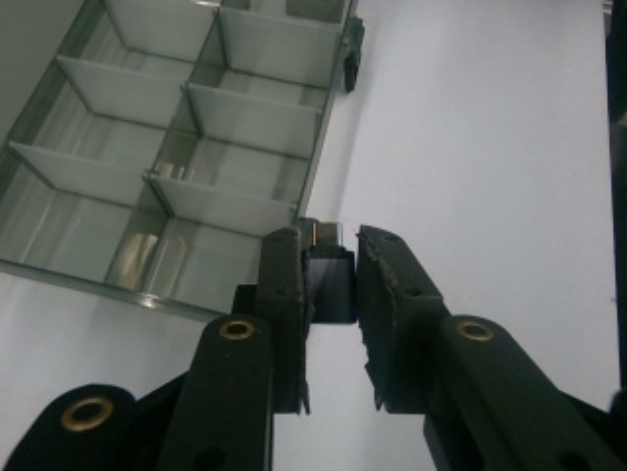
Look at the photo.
- Which would the camera see as farther away: the open organizer box located at (173, 165) or the surface at (28, 57)?
- the surface at (28, 57)
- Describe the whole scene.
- A black robot gripper reaches in from the bottom of the view, with a small dark object with a metal end between its fingers. To the upper left is a clear organizer box divided into compartments. Both are over a plain white surface.
- depth of the white table located at (486, 148)
Round it.
- ~9 inches
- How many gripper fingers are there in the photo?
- Two fingers.
- Please report how much more distance separates the camera from the surface at (490, 271) than from the surface at (159, 305). Round it.
- ~2 inches
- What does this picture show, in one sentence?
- A black gripper is positioned around a small dark object with a metal end, beside a clear divided box on a white surface.
- Depth reading at the surface at (124, 385)? Round it.
- ~7 inches
